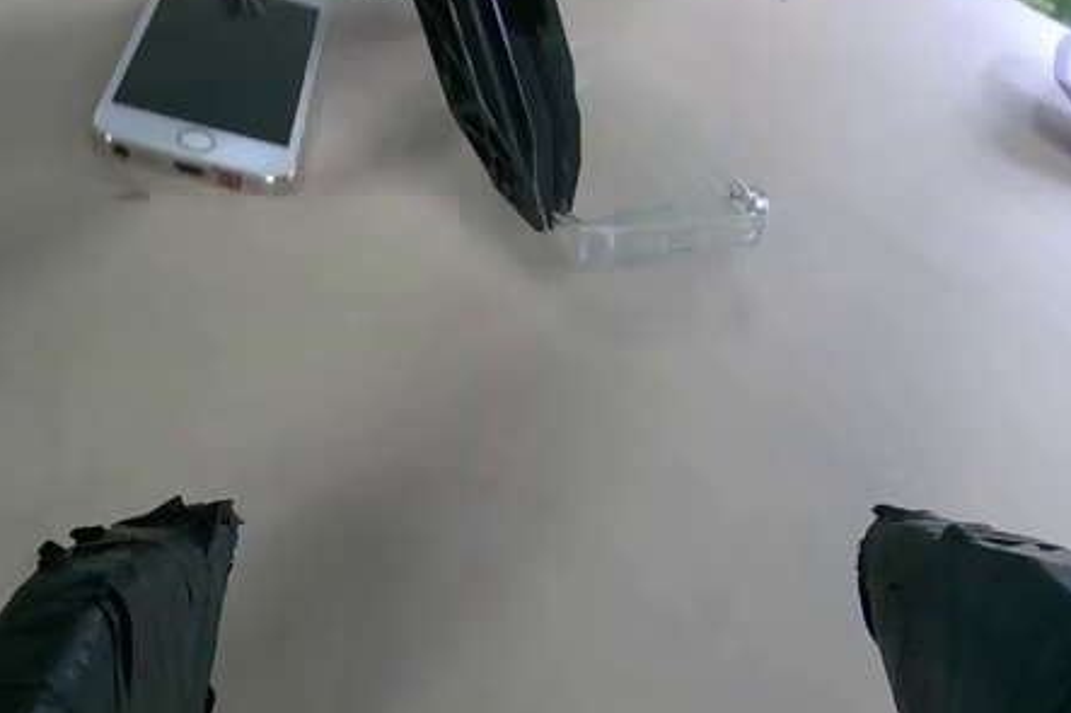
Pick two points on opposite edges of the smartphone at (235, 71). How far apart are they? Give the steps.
Real size ≈ 5.2 cm
Endpoints: (126, 46), (310, 89)
Size in the image = √((310 − 126)² + (89 − 46)²) = 189 px
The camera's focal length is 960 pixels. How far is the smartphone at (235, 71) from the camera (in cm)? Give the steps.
Distance = focal length × real size / size in the image = 960 × 5.2 / 189 = 26.4 cm
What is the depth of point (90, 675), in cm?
6.7
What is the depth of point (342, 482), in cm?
20.0
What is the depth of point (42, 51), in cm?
26.5
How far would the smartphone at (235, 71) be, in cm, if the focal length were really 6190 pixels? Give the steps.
Distance = focal length × real size / size in the image = 6190 × 5.2 / 189 = 170.3 cm
